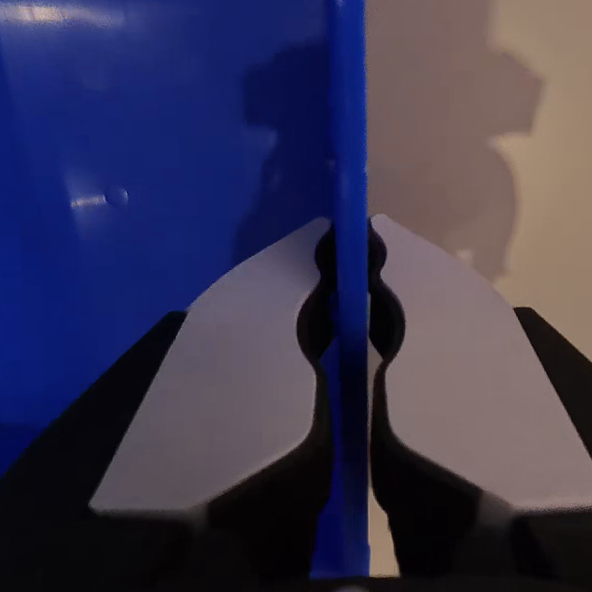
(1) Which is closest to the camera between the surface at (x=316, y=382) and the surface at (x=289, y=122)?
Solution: The surface at (x=316, y=382).
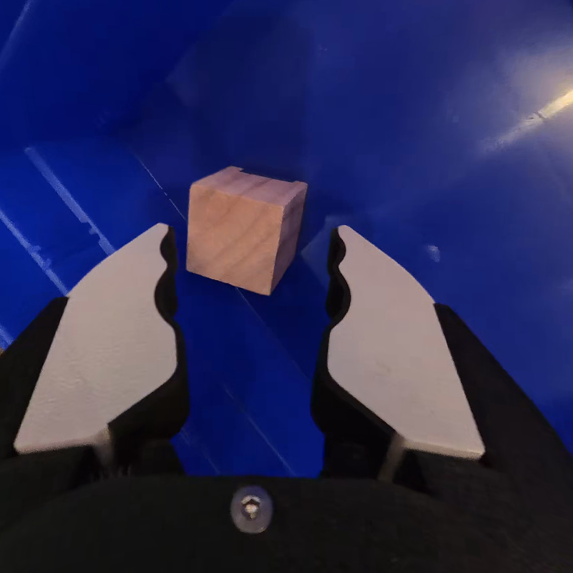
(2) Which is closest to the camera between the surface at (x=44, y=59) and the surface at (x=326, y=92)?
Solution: The surface at (x=44, y=59).
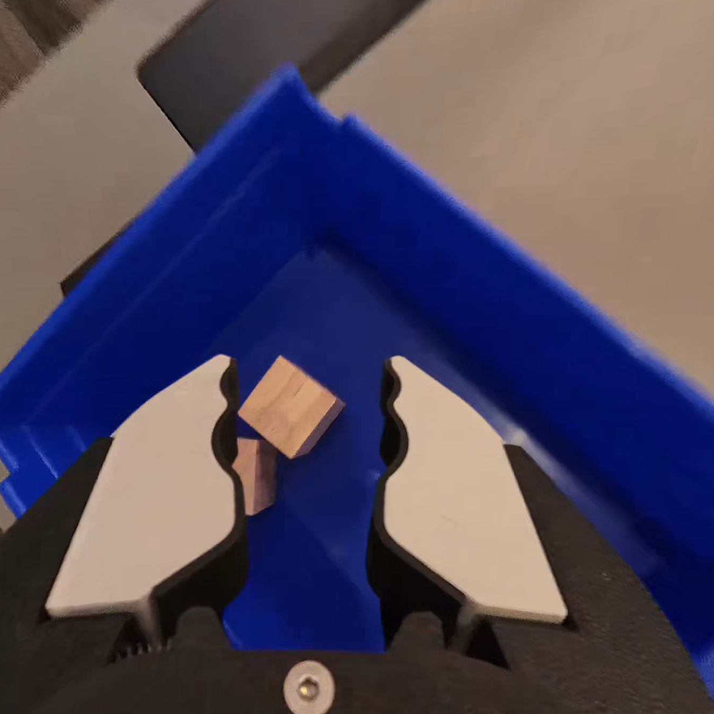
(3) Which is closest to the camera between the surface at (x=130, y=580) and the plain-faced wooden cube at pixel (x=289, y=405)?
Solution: The surface at (x=130, y=580).
